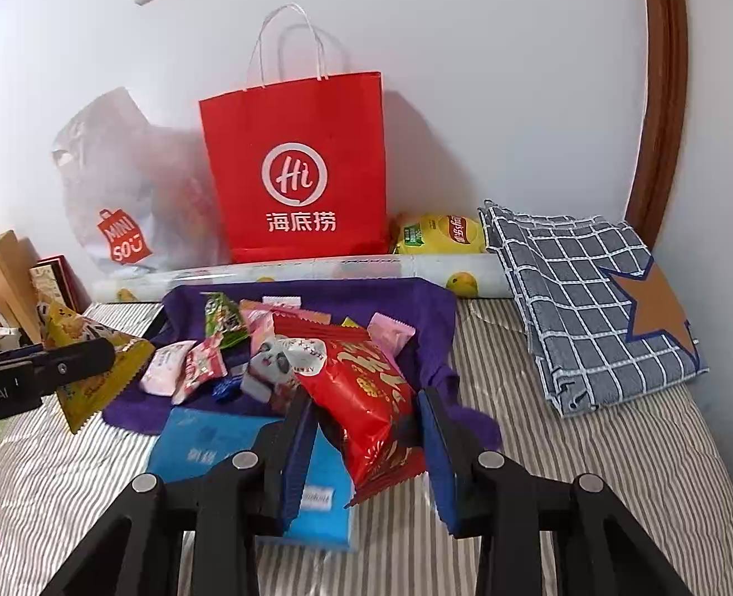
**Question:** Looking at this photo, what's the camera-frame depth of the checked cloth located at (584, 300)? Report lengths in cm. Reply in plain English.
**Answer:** The distance from the camera to the checked cloth located at (584, 300) is 35.3 cm.

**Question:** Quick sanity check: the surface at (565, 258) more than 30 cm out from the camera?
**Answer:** Yep

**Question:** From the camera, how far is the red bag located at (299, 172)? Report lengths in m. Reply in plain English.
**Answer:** In camera coordinates, the red bag located at (299, 172) has a depth of 0.396 m.

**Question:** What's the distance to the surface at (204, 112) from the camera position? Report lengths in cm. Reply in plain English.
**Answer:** The estimated depth of the surface at (204, 112) from the camera is 34.7 cm.

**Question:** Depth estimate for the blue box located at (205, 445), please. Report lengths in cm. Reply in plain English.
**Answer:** The camera is separated from the blue box located at (205, 445) by 20.5 cm.

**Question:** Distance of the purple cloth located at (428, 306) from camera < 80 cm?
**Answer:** Yep

